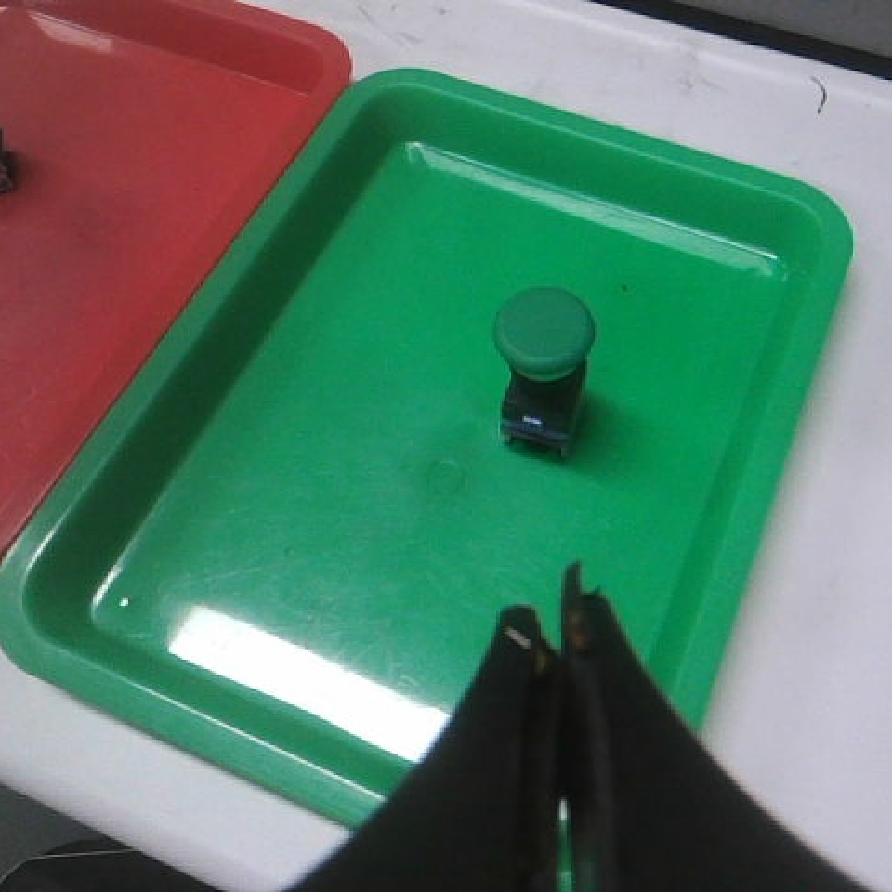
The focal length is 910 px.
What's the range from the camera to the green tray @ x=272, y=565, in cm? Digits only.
37.0
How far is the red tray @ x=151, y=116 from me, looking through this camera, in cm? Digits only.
48.7
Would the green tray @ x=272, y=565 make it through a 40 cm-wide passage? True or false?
True.
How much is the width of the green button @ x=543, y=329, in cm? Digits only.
3.6
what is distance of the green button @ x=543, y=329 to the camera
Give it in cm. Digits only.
33.6
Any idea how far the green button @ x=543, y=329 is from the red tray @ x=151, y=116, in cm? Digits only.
28.7
